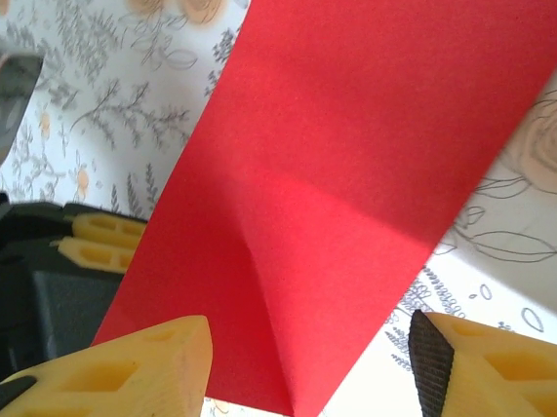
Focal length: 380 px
**Exercise: find the lateral displacement from the fingertips to the paper at 383,99. A rough figure will do. Spell it out.**
Right two centimetres

**What is the vertical displacement of the paper at 383,99 from the gripper axis in the gripper's own frame? A rough figure will do. Spell it out.**
Up five centimetres

